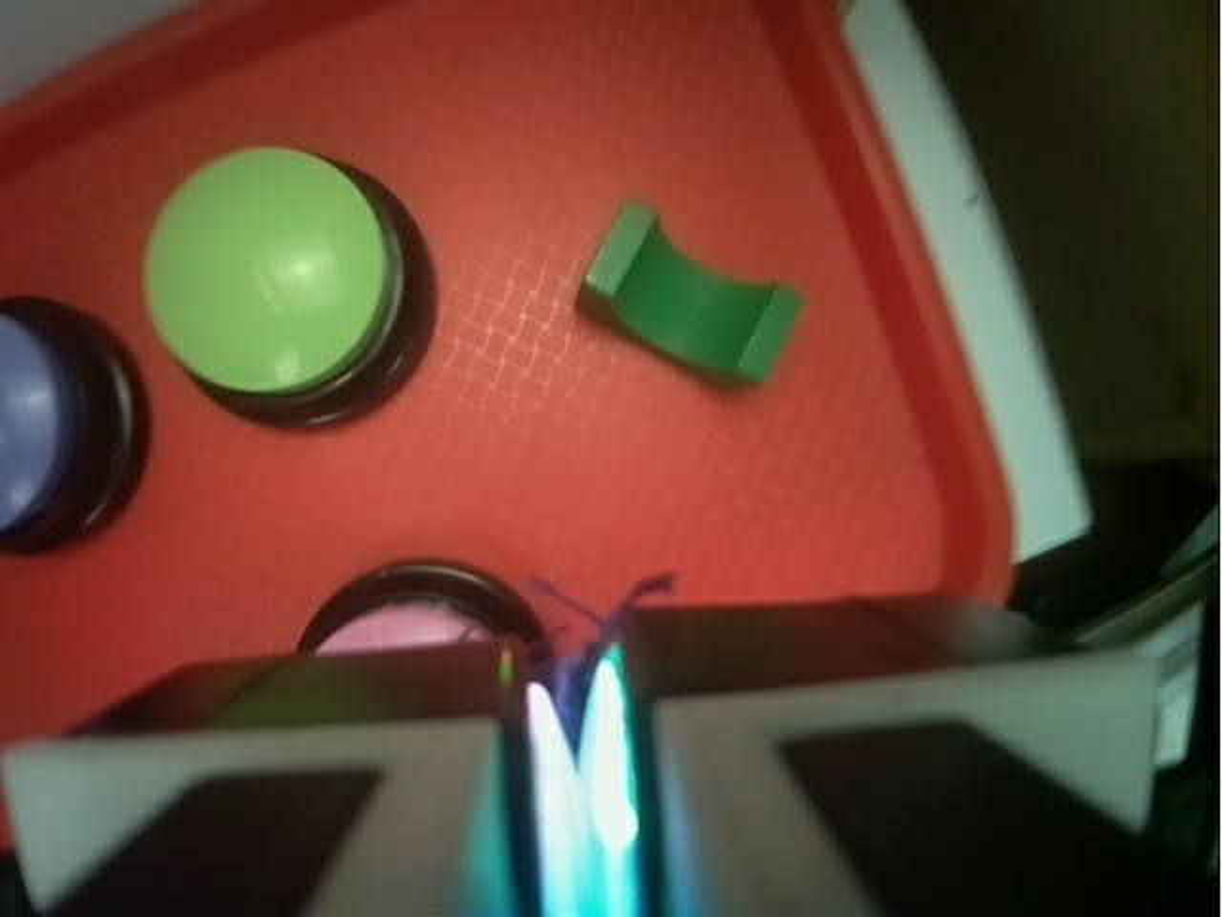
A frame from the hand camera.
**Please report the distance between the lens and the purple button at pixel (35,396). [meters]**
About 0.171 m.

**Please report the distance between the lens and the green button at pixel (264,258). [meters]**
About 0.169 m.

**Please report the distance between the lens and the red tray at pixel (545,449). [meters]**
About 0.208 m.

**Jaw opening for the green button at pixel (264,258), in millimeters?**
It measures about 68 mm.

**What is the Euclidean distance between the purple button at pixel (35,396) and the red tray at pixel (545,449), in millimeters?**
About 152 mm apart.

